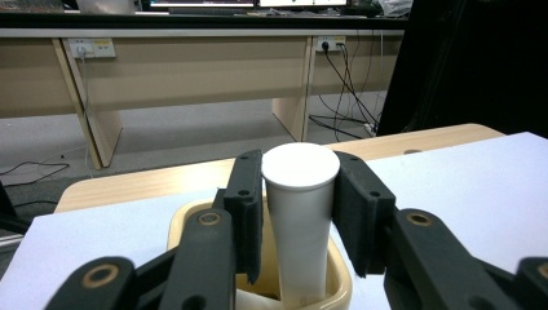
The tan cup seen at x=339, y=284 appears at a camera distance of 11 centimeters.
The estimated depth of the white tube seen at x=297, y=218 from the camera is 9 centimeters.
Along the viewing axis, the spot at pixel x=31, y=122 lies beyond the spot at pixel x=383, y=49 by 41 centimeters.
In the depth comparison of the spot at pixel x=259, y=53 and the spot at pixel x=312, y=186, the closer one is the spot at pixel x=312, y=186.
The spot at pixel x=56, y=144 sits 182 centimeters from the camera.
